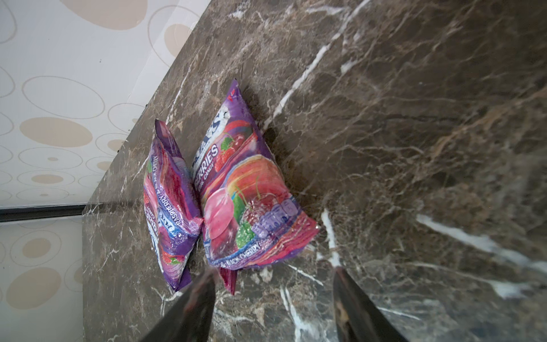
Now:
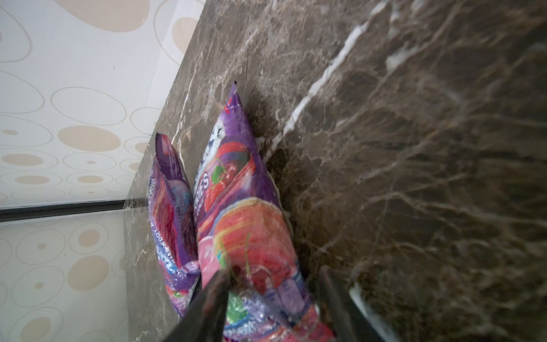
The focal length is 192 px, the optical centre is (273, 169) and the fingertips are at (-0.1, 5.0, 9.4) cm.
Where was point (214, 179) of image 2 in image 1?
[223, 147]
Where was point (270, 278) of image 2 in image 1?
[276, 198]
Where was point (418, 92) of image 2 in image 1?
[358, 85]
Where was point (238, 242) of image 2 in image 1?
[249, 183]
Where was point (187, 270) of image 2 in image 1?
[189, 231]
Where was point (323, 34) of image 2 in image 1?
[302, 49]
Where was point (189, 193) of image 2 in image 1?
[188, 169]
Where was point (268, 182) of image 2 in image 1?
[266, 148]
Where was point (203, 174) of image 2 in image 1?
[211, 146]
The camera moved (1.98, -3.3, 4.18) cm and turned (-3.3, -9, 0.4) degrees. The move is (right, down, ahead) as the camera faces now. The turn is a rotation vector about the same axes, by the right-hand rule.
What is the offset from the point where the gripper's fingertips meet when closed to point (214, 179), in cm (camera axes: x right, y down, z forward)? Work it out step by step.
Match in image 1: (223, 147)
Lens distortion: small
Without the rotation = (223, 147) rotated by (3.3, 9, -0.4) degrees = (254, 137)
Disparity in y = 137 - 179 = -42 px
Pixels from centre = 137 - 169 = -32 px
Depth = (focal length * move down - pixels from centre * move ahead) / disparity = (192 * (-3.3) - (-32) * 4.18) / (-42) = (-633.6 - (-133.76)) / (-42) = -499.84 / (-42) = 11.9 cm
Right of the camera = (x - centre x) * depth / focal length = (214 - 273) * 11.9 / 192 = -3.7 cm
Down from the camera = (y - centre y) * depth / focal length = (179 - 169) * 11.9 / 192 = 0.6 cm
Offset = (right, down, depth) - fingertips = (-3.7, 0.6, 11.9) - (-0.1, 5.0, 9.4) = (-3.6, -4.4, 2.5) cm
Would the fingertips close on that exact spot? no
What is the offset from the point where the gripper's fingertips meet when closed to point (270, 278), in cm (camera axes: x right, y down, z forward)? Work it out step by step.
Match in image 1: (276, 198)
Lens distortion: small
Without the rotation = (276, 198) rotated by (3.3, 9, -0.4) degrees = (307, 187)
Disparity in y = 187 - 278 = -91 px
Pixels from centre = 187 - 169 = 18 px
Depth = (focal length * move down - pixels from centre * move ahead) / disparity = (192 * (-3.3) - 18 * 4.18) / (-91) = (-633.6 - 75.24) / (-91) = -708.84 / (-91) = 7.8 cm
Right of the camera: about -0.1 cm
Down from the camera: about 4.2 cm
Offset = (right, down, depth) - fingertips = (-0.1, 4.2, 7.8) - (-0.1, 5.0, 9.4) = (0.0, -0.8, -1.6) cm
Would the fingertips close on that exact spot? maybe
